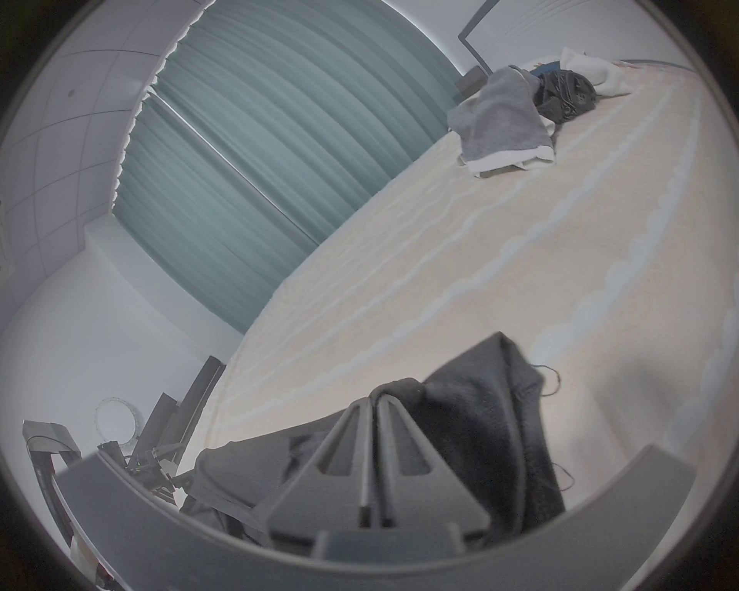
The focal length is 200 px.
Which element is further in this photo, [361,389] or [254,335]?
[254,335]

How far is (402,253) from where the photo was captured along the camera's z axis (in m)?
0.27

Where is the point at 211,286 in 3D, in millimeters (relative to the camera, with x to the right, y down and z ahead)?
(-1731, -95, 1838)

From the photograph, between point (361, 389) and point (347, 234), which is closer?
point (361, 389)

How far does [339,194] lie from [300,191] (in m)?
0.30

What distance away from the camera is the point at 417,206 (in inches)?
14.50

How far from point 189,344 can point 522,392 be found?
2.66 m

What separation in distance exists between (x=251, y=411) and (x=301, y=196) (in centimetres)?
150.3

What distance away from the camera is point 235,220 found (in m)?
1.48

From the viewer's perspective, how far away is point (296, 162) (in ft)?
4.11

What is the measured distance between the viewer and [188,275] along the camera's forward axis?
1740 millimetres

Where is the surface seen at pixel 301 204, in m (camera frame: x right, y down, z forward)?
(-0.528, -0.710, 1.431)

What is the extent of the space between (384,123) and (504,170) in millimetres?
1353

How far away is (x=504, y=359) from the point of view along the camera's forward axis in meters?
0.09

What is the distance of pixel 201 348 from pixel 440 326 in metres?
2.58

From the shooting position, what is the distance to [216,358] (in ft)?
6.06

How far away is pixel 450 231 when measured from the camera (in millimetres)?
218

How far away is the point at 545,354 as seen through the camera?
3.05 inches

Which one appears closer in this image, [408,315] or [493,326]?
[493,326]

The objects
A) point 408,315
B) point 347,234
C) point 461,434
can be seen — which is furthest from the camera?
point 347,234

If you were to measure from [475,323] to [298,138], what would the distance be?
5.368ft

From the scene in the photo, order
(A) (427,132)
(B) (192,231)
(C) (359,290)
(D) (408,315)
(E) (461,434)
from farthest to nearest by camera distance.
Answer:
(B) (192,231), (A) (427,132), (C) (359,290), (D) (408,315), (E) (461,434)

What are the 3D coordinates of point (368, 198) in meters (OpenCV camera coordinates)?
(-0.002, -0.724, 1.405)
